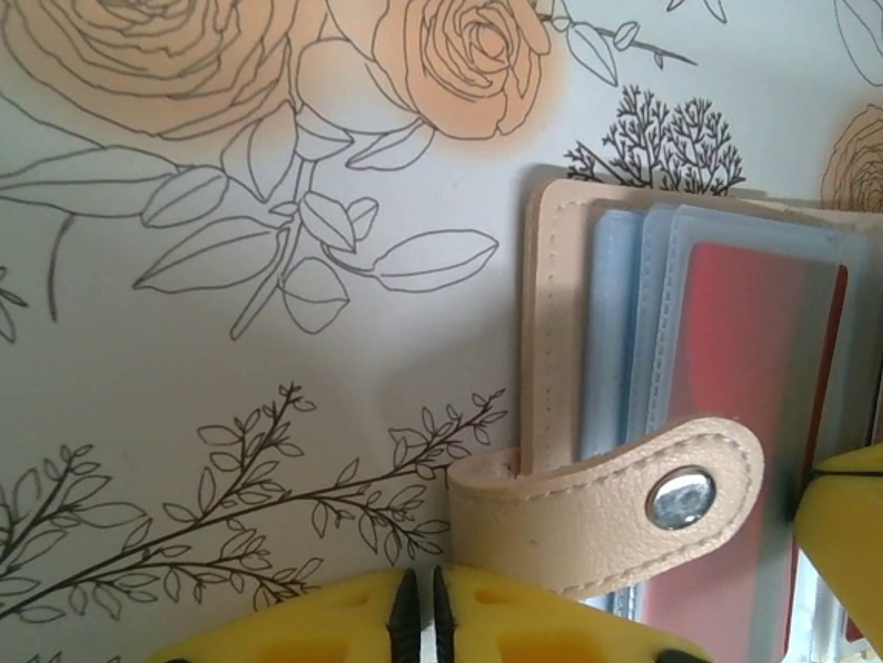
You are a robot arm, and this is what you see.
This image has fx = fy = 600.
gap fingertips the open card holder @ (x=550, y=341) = 4.4 cm
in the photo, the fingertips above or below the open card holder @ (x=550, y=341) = below
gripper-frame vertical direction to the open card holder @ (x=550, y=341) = up
